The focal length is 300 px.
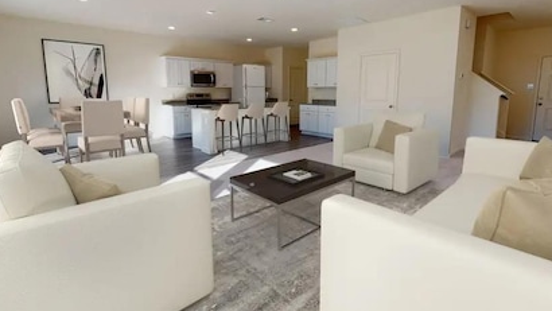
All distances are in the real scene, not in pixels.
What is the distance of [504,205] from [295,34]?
6259 mm

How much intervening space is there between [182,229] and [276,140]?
16.7 feet

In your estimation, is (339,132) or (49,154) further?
(49,154)

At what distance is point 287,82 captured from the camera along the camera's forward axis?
8.66 m

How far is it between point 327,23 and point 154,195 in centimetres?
508

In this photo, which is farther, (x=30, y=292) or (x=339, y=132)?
(x=339, y=132)

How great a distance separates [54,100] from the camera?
217 inches

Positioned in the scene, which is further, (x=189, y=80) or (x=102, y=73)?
(x=189, y=80)

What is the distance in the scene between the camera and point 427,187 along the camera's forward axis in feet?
11.3

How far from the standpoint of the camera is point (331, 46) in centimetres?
704

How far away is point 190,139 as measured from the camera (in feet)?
22.1

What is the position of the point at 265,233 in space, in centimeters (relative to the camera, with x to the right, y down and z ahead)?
(-8, 61, 249)

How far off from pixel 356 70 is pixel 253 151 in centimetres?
259

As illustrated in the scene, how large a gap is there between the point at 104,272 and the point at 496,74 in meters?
8.32

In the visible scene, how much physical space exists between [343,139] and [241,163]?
176 centimetres

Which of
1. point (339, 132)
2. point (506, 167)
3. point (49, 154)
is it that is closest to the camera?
point (506, 167)

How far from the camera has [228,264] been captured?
2.09 m

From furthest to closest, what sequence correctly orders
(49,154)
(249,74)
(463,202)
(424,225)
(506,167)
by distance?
1. (249,74)
2. (49,154)
3. (506,167)
4. (463,202)
5. (424,225)

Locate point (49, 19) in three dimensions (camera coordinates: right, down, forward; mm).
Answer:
(-4093, -2473, 5088)

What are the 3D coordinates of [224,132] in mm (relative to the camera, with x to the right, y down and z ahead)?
(-997, -475, 5656)

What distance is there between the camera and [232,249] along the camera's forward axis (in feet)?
7.44

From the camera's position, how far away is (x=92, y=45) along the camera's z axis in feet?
18.7

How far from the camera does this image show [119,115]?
399cm
